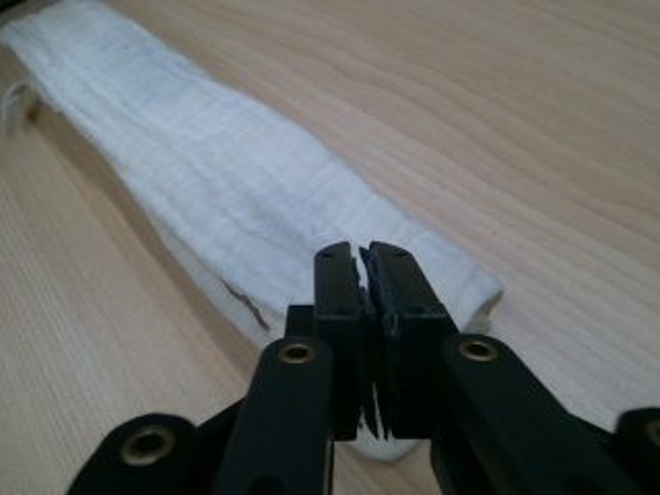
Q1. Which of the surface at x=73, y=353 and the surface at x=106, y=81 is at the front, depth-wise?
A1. surface at x=73, y=353

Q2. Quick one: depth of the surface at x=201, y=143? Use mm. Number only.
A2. 196

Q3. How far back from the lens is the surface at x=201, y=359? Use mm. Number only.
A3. 164

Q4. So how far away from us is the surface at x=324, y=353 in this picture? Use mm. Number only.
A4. 69

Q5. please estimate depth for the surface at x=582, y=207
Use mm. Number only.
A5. 180

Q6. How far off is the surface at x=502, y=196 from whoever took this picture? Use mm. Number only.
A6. 187

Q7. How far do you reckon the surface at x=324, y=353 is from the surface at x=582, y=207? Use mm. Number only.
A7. 154

